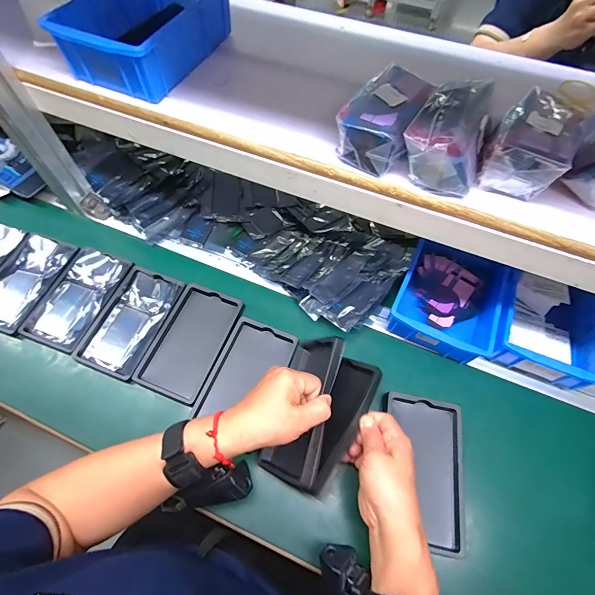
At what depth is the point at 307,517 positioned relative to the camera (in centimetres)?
42.1

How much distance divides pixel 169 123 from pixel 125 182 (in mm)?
260

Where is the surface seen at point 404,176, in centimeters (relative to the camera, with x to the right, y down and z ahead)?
(10.6, -12.0, 34.7)

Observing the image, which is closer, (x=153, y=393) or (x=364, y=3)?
(x=153, y=393)

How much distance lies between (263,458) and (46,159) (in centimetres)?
51.4

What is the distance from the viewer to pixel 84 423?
0.449 m

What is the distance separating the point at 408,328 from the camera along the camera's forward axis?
1.606 feet

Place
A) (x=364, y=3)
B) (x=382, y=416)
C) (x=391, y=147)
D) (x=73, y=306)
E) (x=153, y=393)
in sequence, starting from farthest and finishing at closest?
1. (x=364, y=3)
2. (x=73, y=306)
3. (x=153, y=393)
4. (x=382, y=416)
5. (x=391, y=147)

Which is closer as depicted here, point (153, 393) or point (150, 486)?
point (150, 486)

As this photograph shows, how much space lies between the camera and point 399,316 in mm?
467

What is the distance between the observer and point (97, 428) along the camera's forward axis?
44.5cm

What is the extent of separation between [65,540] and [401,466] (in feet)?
1.025

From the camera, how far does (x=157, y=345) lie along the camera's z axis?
1.614 feet

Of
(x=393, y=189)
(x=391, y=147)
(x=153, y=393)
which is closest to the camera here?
(x=391, y=147)

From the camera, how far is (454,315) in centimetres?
51.3

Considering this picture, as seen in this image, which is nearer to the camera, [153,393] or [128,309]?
[153,393]

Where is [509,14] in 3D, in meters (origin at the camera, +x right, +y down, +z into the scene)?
(0.435, -0.583, 0.712)

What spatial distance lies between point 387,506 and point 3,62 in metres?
0.641

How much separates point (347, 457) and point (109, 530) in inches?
9.83

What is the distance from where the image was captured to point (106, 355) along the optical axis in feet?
1.604

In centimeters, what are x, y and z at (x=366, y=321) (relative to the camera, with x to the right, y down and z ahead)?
(9.9, 3.3, 51.0)

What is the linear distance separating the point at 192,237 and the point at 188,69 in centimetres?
24.4

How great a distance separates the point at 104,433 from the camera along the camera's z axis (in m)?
0.443
